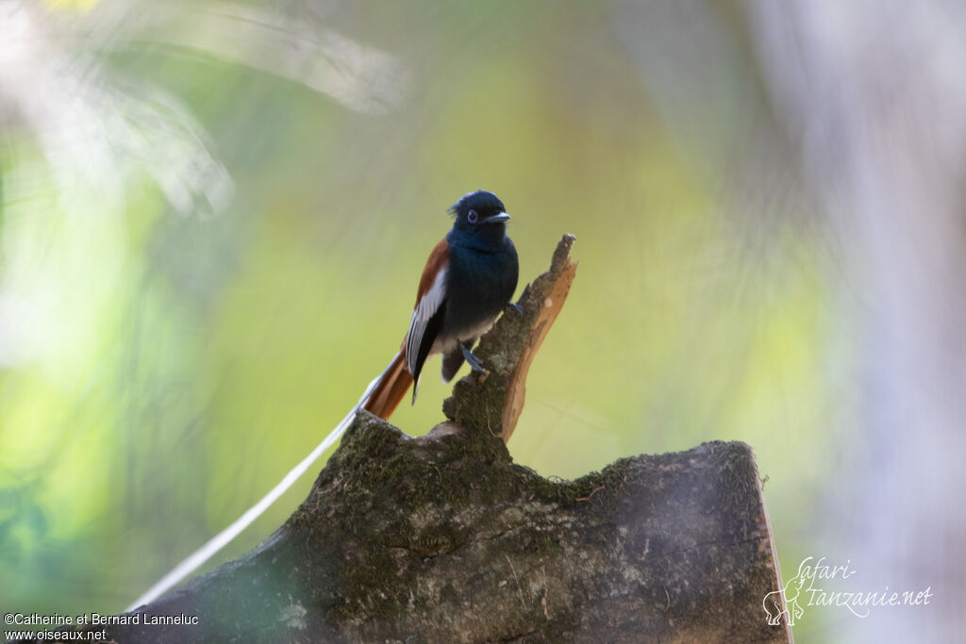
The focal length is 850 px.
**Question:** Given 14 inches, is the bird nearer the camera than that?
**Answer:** no

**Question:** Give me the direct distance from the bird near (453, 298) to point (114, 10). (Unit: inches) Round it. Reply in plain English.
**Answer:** 11 inches or so.

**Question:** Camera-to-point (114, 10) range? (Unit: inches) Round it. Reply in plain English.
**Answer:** The camera is 21 inches from point (114, 10).

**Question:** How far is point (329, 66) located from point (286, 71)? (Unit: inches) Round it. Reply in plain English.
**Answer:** They're about 1 inch apart.

